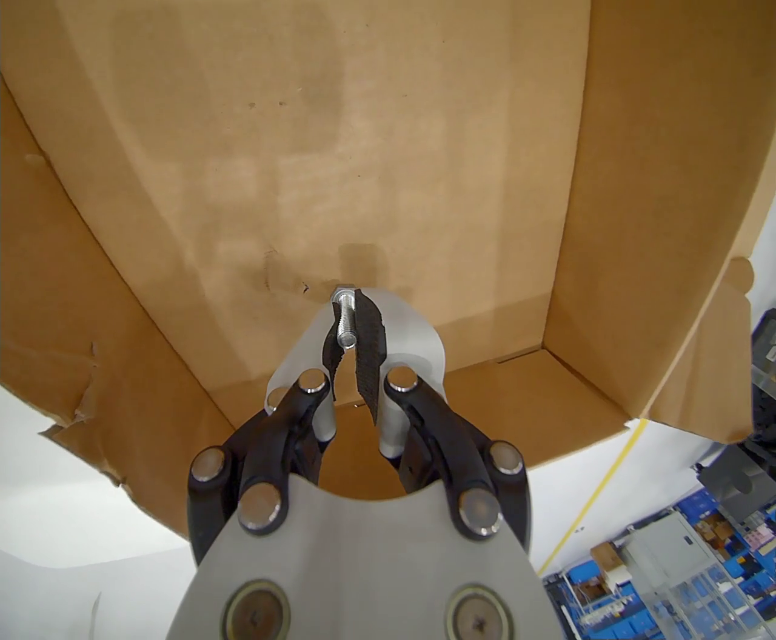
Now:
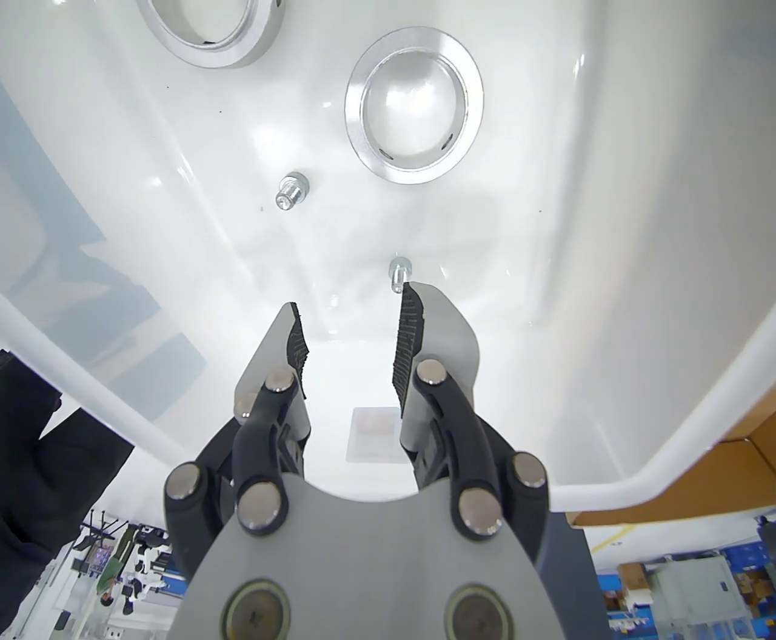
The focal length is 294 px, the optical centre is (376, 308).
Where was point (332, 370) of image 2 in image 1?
out of view
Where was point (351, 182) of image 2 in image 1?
out of view
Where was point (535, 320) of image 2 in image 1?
out of view
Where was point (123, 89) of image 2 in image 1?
out of view
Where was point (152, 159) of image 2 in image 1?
out of view
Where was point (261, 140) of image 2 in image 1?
out of view
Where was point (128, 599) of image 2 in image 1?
out of view
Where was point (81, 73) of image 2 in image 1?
out of view
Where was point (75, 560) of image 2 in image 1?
out of view
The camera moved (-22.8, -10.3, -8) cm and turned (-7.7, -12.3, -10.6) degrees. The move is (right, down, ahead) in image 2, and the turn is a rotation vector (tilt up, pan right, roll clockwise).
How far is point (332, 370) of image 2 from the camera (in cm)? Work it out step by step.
Same point in image 1: out of view, so can't triangulate
Depth by eye: about 21.3 cm
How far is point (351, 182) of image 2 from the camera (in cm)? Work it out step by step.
Same point in image 1: out of view, so can't triangulate
Depth by eye: about 13.3 cm
